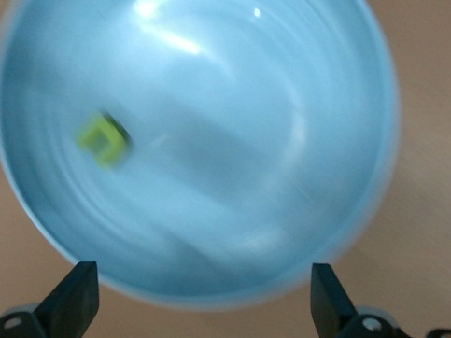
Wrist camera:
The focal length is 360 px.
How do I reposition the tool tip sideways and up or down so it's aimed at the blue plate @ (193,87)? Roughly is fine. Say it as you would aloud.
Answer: One centimetre left, nine centimetres up
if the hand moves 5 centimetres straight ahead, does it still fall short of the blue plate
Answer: Nope
